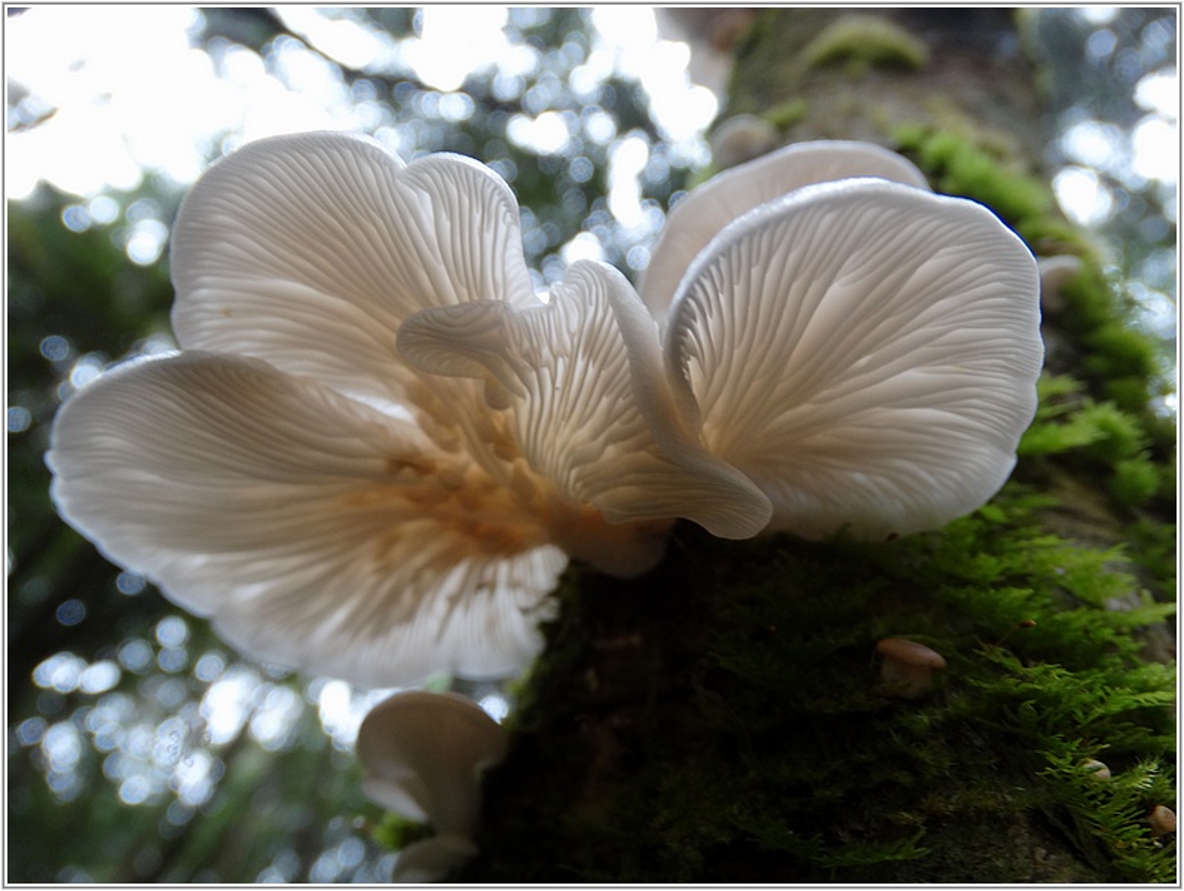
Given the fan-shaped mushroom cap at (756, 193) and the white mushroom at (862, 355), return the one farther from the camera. the fan-shaped mushroom cap
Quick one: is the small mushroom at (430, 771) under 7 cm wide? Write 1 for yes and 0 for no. 1
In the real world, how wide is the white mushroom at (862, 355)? about 6.4 cm
